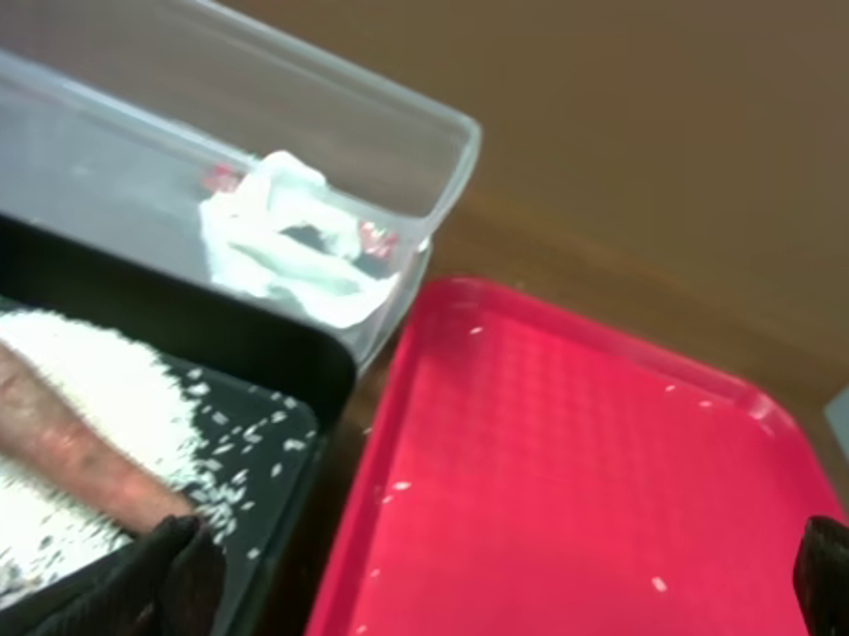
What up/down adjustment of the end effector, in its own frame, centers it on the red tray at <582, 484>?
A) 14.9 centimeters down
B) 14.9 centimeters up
A)
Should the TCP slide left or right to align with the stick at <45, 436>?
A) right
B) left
B)
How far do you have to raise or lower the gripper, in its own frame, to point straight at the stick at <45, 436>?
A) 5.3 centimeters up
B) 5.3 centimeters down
B)
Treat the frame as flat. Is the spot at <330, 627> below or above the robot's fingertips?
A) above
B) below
B)
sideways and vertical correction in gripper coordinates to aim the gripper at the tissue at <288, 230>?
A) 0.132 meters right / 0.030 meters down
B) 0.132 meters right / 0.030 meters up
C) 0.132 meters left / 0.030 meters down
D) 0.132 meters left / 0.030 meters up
C)
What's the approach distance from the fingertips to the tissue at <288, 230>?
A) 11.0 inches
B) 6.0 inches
A)
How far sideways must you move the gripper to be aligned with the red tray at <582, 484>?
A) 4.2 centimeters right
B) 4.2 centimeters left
A)
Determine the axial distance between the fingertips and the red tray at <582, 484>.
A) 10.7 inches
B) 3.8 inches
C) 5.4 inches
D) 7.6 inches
D)
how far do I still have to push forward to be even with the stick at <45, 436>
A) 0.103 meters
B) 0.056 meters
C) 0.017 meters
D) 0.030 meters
A)
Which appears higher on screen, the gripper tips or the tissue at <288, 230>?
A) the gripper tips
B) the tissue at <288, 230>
B)
